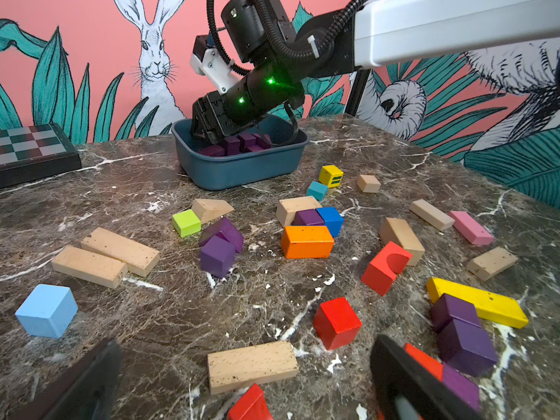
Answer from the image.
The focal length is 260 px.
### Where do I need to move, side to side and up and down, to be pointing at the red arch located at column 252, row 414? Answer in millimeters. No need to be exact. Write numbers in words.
right by six millimetres and down by one hundred fifteen millimetres

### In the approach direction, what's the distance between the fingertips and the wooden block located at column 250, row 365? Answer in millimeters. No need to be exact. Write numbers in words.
seventy millimetres

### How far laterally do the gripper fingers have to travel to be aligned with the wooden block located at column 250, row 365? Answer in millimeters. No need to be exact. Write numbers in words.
right by five millimetres

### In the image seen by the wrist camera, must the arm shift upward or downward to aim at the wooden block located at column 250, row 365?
down

